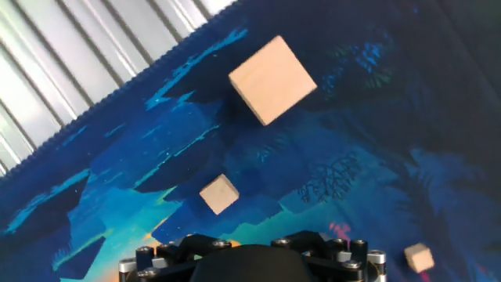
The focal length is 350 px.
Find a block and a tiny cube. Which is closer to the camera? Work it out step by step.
Block: pixel (272, 81), depth ≈ 34.4 cm
Tiny cube: pixel (418, 253), depth ≈ 41.0 cm
Depths: 34.4 < 41.0
Closer: block
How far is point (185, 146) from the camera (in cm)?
40.1
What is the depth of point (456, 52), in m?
0.416
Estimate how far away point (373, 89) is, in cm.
41.1
